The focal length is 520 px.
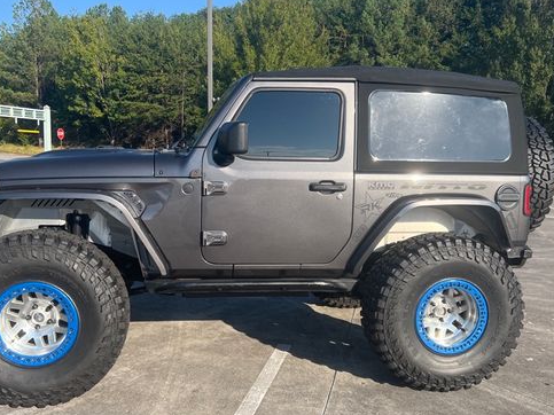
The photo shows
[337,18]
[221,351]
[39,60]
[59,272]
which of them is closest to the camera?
[59,272]

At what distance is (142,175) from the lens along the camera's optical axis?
349cm

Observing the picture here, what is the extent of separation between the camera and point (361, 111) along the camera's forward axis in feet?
12.0

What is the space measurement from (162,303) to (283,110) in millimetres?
2734

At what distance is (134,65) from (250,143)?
49017 mm

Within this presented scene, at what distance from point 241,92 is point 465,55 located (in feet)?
150

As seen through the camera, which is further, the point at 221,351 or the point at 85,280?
the point at 221,351

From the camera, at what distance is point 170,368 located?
3.76m

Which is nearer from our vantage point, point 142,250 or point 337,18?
point 142,250

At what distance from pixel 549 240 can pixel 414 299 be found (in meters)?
7.29

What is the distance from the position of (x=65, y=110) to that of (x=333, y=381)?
5882cm

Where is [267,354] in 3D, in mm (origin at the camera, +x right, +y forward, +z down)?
(-74, 4104, 1158)

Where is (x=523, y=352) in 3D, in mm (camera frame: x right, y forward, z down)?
(1992, 4333, 1175)

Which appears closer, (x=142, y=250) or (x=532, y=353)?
(x=142, y=250)

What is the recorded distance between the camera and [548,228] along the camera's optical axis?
36.2ft

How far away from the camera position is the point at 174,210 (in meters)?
3.48

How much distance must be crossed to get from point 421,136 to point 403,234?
2.46 feet

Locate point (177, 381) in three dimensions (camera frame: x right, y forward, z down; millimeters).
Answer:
(-689, 3567, 1197)

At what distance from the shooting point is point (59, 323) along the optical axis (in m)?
3.41

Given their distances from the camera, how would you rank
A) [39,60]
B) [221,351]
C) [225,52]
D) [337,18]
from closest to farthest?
1. [221,351]
2. [225,52]
3. [337,18]
4. [39,60]

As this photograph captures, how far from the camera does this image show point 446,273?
3540 millimetres

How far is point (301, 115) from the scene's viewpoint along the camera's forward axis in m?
3.65

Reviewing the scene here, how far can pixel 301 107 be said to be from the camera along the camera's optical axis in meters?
3.65
